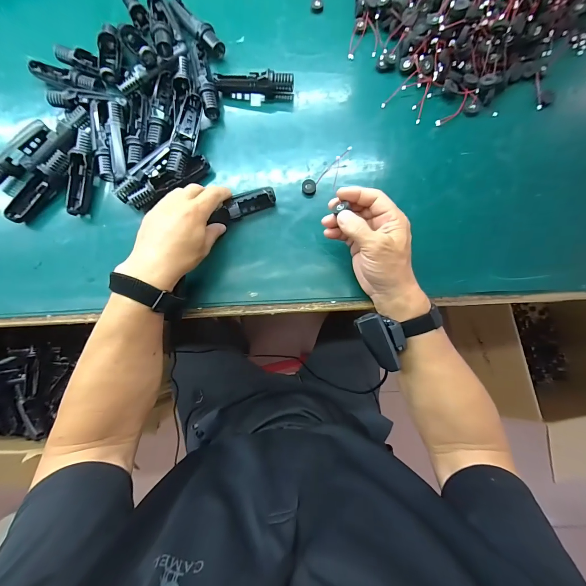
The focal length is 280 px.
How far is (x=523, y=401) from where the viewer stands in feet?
2.62

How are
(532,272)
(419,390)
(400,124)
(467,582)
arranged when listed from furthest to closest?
(400,124), (532,272), (419,390), (467,582)

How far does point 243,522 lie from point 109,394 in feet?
0.61

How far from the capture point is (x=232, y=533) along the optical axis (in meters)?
0.23

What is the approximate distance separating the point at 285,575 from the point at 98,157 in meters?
0.52

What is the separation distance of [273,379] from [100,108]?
0.54 meters

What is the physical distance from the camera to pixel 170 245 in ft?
0.99

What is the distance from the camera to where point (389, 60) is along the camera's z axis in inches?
16.49

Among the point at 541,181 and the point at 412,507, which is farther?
the point at 541,181

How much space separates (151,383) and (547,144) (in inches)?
24.85

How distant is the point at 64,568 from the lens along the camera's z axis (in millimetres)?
193

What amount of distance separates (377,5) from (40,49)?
589 millimetres

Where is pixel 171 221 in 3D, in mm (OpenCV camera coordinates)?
(-140, -82, 315)

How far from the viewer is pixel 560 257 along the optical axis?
0.38 m

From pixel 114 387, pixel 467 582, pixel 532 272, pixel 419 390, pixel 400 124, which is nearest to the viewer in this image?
pixel 467 582

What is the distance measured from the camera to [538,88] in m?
0.41

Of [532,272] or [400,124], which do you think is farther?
[400,124]

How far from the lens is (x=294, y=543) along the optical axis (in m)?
0.21

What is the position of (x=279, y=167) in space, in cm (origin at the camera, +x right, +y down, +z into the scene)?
(-2.1, -18.8, 41.4)

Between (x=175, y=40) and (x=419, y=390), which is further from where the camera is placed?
(x=175, y=40)

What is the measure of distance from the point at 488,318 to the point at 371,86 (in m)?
0.78

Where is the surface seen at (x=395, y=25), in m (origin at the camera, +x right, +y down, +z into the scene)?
(0.157, -0.409, 0.421)

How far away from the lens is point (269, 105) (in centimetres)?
43.3
